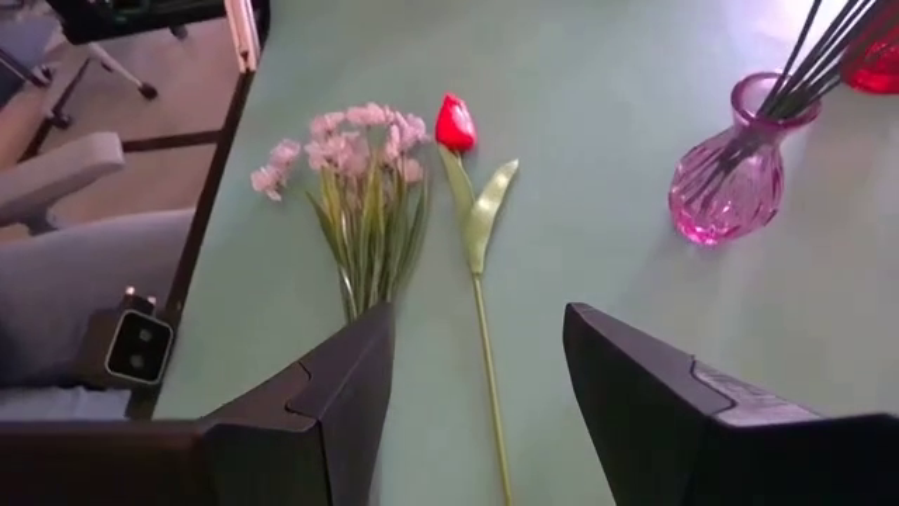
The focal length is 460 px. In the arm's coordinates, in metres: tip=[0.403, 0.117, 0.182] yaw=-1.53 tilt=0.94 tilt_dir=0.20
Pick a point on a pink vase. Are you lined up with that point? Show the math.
Pink vase: pixel (731, 177)
Going straight down, the gripper lands at: (532, 448)
Error right in the image ≈ 0.129 m
Error up in the image ≈ 0.132 m
Image right, in the arm's axes = (cos(yaw), sin(yaw)) = (cos(-1.53), sin(-1.53)) = (0.041, -0.999)
Image up, in the arm's axes = (-sin(yaw), cos(yaw)) = (0.999, 0.041)
Move = error right * image right + error up * image up = 0.129 * (0.041, -0.999) + 0.132 * (0.999, 0.041) = (0.137, -0.123) m
Goal = tip + move = (0.403, 0.117) + (0.137, -0.123) = (0.540, -0.006) m
Length of the move = sqrt(0.137^2 + (-0.123)^2) = 0.184 m
Lined up (within 0.02 m)? 0.184 >= 0.02, so no
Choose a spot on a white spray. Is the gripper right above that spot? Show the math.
White spray: pixel (351, 155)
Going straight down, the gripper lands at: (532, 448)
Error right in the image ≈ -0.116 m
Error up in the image ≈ 0.207 m
Image right, in the arm's axes = (cos(yaw), sin(yaw)) = (cos(-1.53), sin(-1.53)) = (0.041, -0.999)
Image up, in the arm's axes = (-sin(yaw), cos(yaw)) = (0.999, 0.041)
Move = error right * image right + error up * image up = -0.116 * (0.041, -0.999) + 0.207 * (0.999, 0.041) = (0.202, 0.124) m
Goal = tip + move = (0.403, 0.117) + (0.202, 0.124) = (0.605, 0.241) m
Length of the move = sqrt(0.202^2 + 0.124^2) = 0.237 m
Lined up (within 0.02 m)? 0.237 >= 0.02, so no
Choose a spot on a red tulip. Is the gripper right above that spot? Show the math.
Red tulip: pixel (453, 122)
Going straight down, the gripper lands at: (532, 448)
Error right in the image ≈ -0.038 m
Error up in the image ≈ 0.238 m
Image right, in the arm's axes = (cos(yaw), sin(yaw)) = (cos(-1.53), sin(-1.53)) = (0.041, -0.999)
Image up, in the arm's axes = (-sin(yaw), cos(yaw)) = (0.999, 0.041)
Move = error right * image right + error up * image up = -0.038 * (0.041, -0.999) + 0.238 * (0.999, 0.041) = (0.236, 0.048) m
Goal = tip + move = (0.403, 0.117) + (0.236, 0.048) = (0.639, 0.165) m
Length of the move = sqrt(0.236^2 + 0.048^2) = 0.241 m
Lined up (within 0.02 m)? 0.241 >= 0.02, so no
